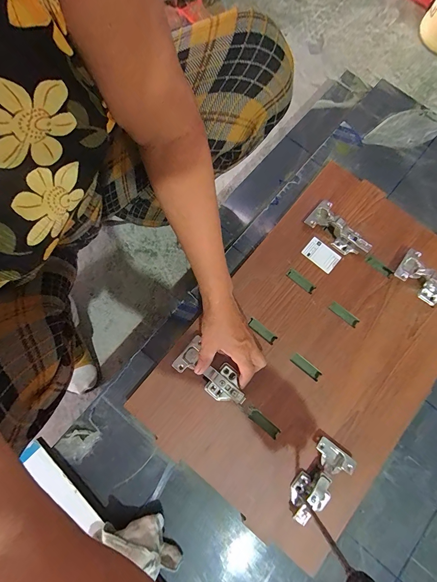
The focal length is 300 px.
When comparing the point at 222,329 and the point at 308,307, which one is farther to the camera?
the point at 308,307

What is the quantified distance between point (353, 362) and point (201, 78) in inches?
17.63

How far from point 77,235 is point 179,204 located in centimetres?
15.8

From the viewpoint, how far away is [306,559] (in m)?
0.418

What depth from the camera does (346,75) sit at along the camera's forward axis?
630mm

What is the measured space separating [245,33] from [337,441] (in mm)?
524

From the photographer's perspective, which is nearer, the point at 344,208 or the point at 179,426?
the point at 179,426

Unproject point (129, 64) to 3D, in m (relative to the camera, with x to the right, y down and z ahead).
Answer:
(-0.061, -0.155, 0.202)

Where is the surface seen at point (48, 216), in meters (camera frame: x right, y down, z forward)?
(-0.147, -0.065, 0.256)

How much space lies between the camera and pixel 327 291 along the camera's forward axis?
50.0 cm

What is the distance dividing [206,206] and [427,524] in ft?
1.824

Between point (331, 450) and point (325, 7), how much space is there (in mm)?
1003

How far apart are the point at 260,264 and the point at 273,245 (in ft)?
0.137

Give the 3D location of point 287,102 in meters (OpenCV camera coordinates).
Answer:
(0.080, -0.217, 0.340)

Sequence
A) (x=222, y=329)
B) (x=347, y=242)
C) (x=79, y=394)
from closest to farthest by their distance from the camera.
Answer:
(x=222, y=329), (x=347, y=242), (x=79, y=394)

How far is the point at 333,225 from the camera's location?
0.511 metres

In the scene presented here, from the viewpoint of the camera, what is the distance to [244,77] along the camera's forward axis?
0.991 ft

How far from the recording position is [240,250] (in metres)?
0.530

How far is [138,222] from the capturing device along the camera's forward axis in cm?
56.2

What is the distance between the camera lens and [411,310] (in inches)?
19.39

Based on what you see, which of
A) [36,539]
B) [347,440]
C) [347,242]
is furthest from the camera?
[347,242]

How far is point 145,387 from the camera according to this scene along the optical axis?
463 millimetres

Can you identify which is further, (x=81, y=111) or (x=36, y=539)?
(x=81, y=111)
